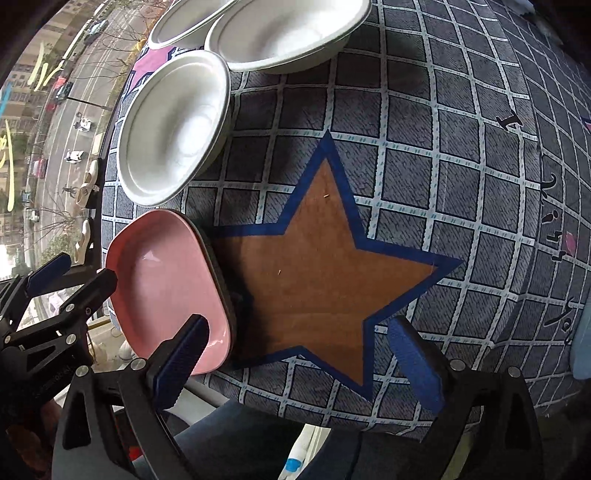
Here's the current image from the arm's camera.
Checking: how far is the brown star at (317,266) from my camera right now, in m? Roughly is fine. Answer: ~0.18 m
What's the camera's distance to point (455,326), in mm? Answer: ~154 mm
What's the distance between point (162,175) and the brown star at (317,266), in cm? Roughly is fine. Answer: ~16 cm
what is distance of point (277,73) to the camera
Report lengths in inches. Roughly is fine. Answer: ~6 in
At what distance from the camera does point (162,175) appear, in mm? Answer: ~177 mm
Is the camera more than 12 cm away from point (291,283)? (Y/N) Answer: Y
